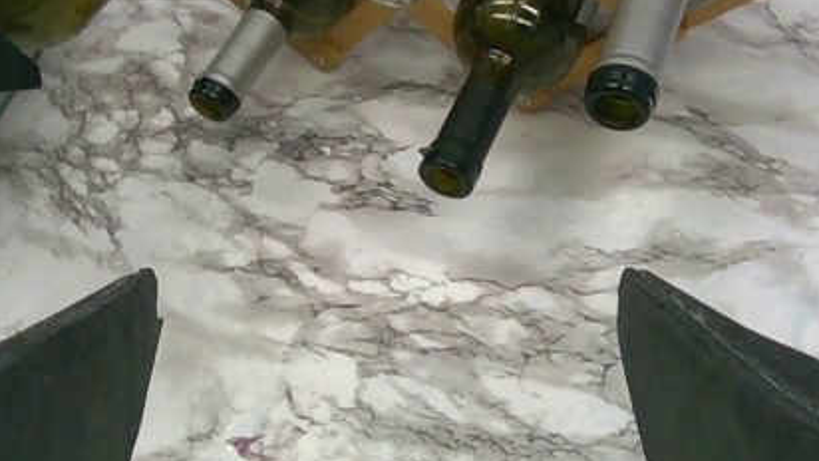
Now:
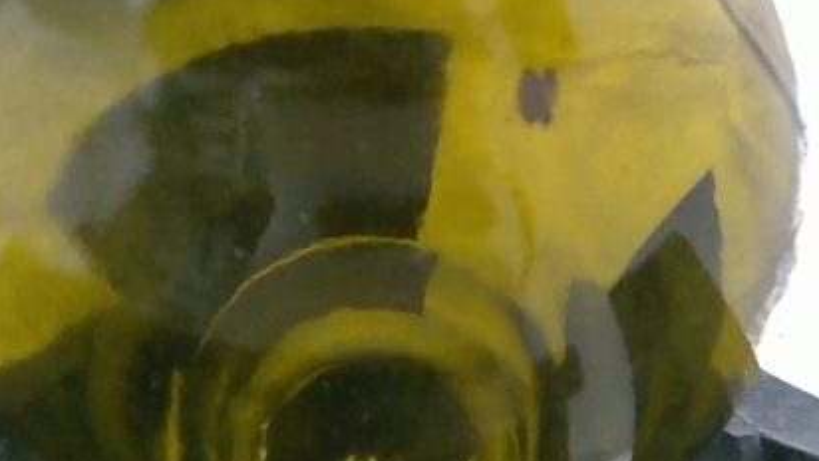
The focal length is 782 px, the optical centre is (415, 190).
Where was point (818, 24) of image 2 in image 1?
out of view
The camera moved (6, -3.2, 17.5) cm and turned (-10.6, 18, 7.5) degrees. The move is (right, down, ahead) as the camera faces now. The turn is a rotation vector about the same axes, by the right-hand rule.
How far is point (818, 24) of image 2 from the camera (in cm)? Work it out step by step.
Match in image 1: out of view, so can't triangulate
Depth ≈ 31.5 cm
